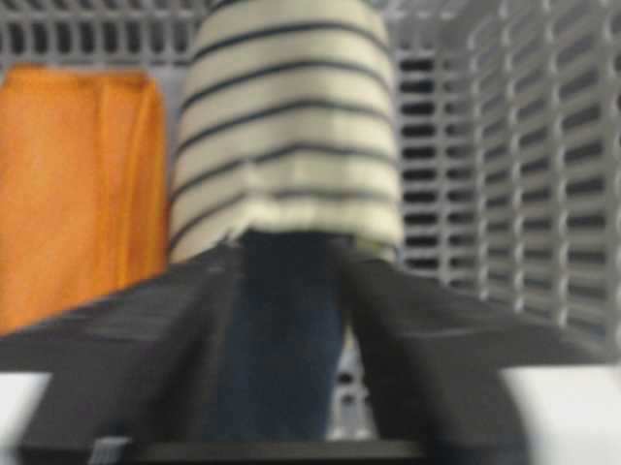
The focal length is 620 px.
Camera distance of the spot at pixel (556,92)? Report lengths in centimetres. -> 26.8 cm
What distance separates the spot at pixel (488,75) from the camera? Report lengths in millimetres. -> 333 mm
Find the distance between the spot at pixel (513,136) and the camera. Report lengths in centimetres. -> 31.1 cm
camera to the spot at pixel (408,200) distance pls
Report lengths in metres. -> 0.380 m
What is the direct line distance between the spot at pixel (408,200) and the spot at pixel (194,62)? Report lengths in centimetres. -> 16.9 cm
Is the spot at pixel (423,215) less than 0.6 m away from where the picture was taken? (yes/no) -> yes
